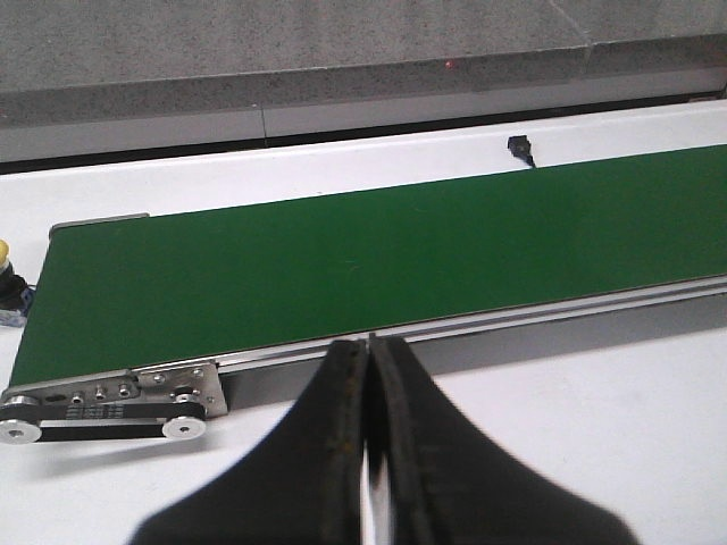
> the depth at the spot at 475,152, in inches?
25.3 in from the camera.
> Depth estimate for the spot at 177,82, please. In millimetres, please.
573 mm from the camera.
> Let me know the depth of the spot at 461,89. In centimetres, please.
63.6 cm or so.
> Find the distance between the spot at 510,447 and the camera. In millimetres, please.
Somewhere near 395 mm.
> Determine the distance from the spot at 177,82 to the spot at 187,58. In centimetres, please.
Just about 4.1 cm.
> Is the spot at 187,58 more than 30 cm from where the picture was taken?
Yep
